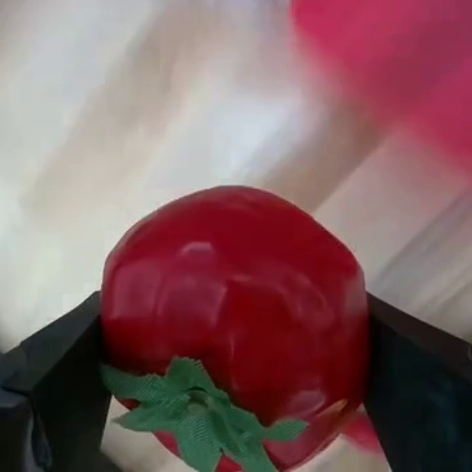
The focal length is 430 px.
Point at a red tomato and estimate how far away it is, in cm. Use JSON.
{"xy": [234, 293], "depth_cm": 7.6}
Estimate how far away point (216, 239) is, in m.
0.079
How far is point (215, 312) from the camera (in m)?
0.076
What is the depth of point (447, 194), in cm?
20.2
